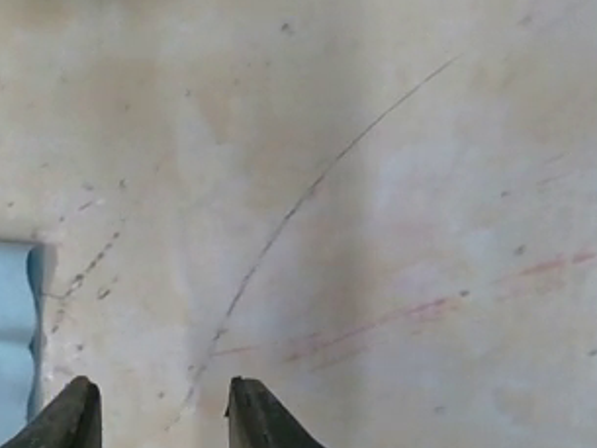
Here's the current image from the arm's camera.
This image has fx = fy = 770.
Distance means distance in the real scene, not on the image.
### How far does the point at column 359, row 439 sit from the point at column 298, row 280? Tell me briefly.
1.6 inches

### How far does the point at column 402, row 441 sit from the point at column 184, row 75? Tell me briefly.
4.0 inches

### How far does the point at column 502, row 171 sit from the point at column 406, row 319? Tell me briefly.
1.5 inches

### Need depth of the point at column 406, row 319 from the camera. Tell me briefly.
Looks like 7.0 inches.

